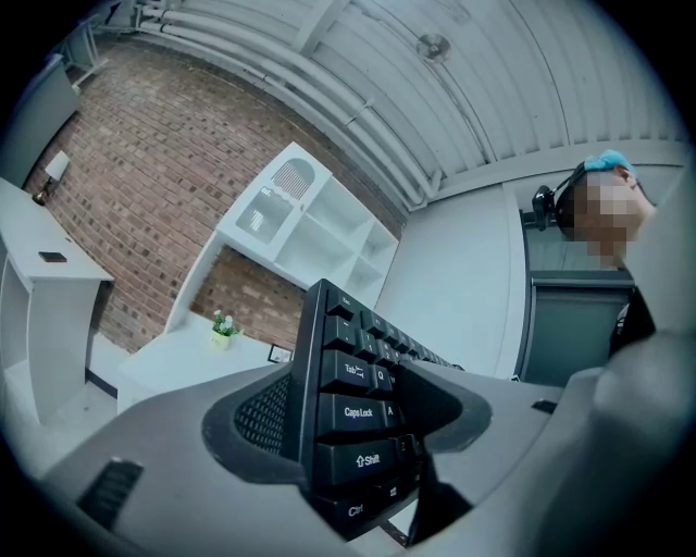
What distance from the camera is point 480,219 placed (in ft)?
3.852

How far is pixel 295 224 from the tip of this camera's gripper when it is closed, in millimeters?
803

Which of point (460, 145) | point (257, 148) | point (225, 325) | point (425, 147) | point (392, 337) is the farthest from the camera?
point (425, 147)

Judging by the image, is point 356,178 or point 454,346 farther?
point 356,178

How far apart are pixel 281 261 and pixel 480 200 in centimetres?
181.8

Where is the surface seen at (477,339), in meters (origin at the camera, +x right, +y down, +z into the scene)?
(0.817, 0.384, 0.843)

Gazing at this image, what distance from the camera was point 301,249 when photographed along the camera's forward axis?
3.514 feet

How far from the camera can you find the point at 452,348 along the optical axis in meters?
0.931

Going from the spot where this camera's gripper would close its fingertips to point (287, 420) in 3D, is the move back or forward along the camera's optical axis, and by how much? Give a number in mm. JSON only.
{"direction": "back", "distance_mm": 40}

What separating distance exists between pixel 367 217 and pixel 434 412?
1.190m

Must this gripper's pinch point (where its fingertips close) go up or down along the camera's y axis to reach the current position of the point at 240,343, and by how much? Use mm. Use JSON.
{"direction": "down", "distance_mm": 326}

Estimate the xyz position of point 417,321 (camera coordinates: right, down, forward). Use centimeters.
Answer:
(54.2, 33.5, 121.8)

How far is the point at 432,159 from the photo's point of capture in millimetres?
1380

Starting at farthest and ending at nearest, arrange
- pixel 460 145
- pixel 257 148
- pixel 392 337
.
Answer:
pixel 460 145 → pixel 257 148 → pixel 392 337

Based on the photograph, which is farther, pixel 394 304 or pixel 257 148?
pixel 394 304

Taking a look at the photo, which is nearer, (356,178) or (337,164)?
(337,164)

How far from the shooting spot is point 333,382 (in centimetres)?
8.1

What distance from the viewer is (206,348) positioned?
0.599 metres

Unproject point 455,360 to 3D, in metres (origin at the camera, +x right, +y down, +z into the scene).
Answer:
(0.687, 0.525, 0.884)

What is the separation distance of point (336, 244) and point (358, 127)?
1034 millimetres

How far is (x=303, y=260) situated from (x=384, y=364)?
3.406 ft

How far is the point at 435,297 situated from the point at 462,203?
1.027m

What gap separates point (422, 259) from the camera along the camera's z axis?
1.454m

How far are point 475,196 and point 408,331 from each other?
1.471 meters

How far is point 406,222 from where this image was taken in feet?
6.087

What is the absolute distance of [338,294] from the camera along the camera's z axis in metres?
0.118

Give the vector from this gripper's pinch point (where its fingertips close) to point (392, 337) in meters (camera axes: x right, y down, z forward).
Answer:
(0.027, -0.006, 0.015)
